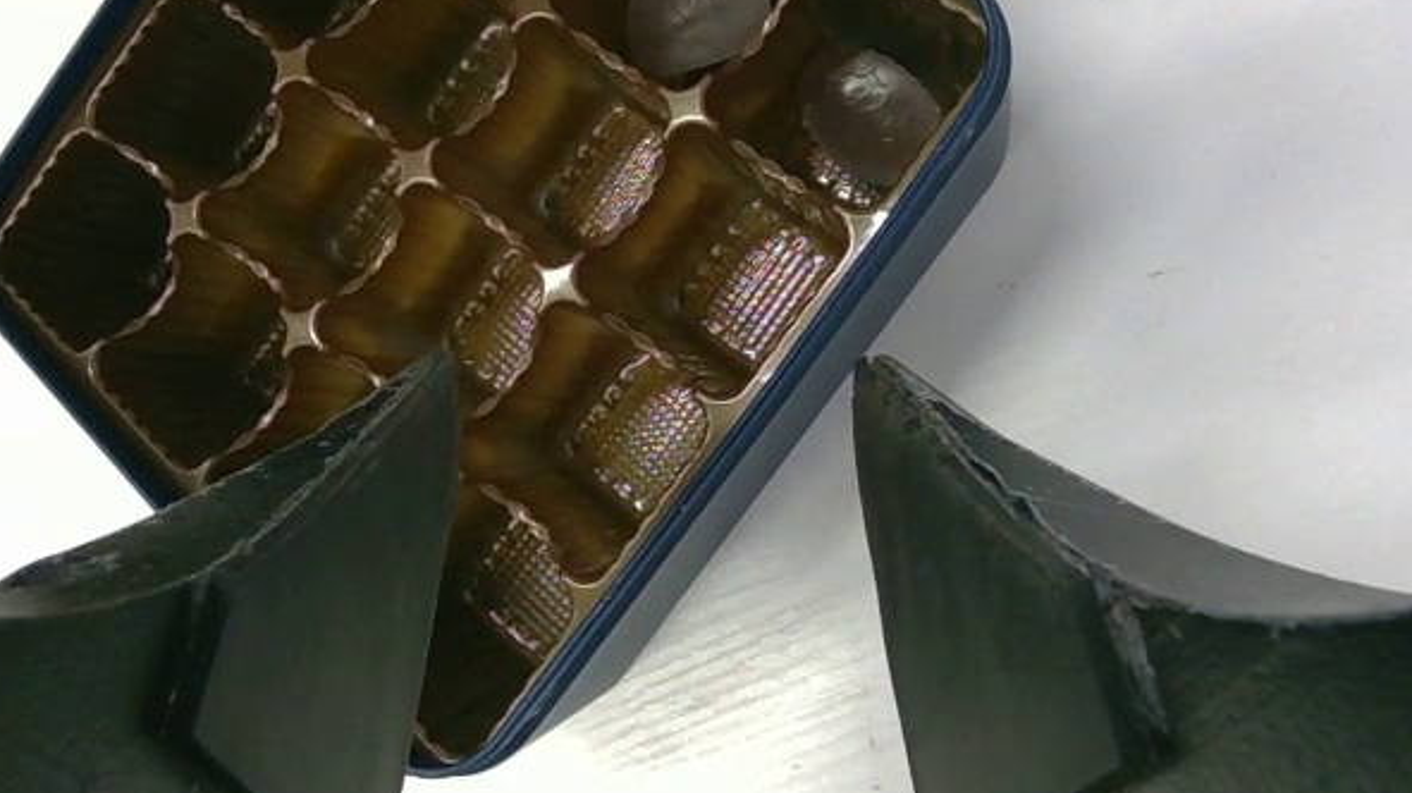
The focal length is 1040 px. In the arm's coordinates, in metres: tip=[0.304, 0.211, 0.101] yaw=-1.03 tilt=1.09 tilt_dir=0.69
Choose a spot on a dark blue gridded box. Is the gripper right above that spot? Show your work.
Dark blue gridded box: at (350, 166)
Spot straight below the gripper: (721, 391)
Offset right in the image ~ -0.094 m
Offset up in the image ~ 0.057 m
Image right, in the arm's axes = (cos(yaw), sin(yaw)) = (cos(-1.03), sin(-1.03)) = (0.515, -0.857)
Image up, in the arm's axes = (-sin(yaw), cos(yaw)) = (0.857, 0.515)
Move = offset right * image right + offset up * image up = -0.094 * (0.515, -0.857) + 0.057 * (0.857, 0.515) = (0.000, 0.110) m
New position = tip + move = (0.304, 0.211) + (0.000, 0.110) = (0.304, 0.321) m
Length of the move = sqrt(0.000**2 + 0.110**2) = 0.110 m
Lined up (within 0.02 m)? 0.110 >= 0.02, so no
